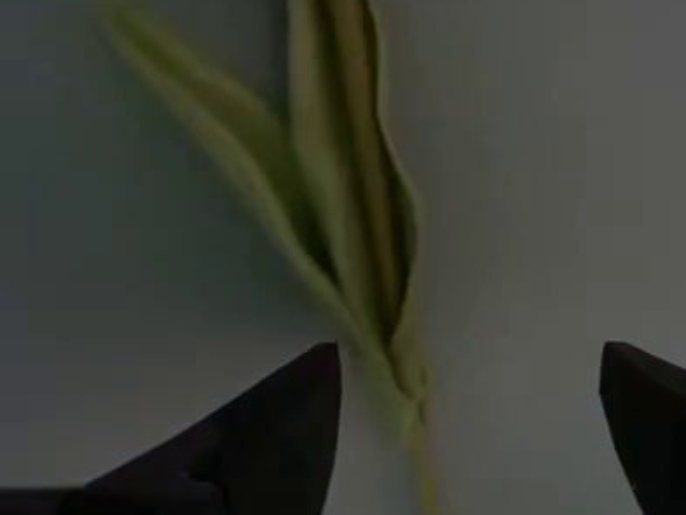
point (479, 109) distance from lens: 11cm
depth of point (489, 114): 11cm
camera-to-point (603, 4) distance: 11cm
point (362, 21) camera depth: 9cm
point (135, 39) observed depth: 10cm
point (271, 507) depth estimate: 7cm
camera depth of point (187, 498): 5cm
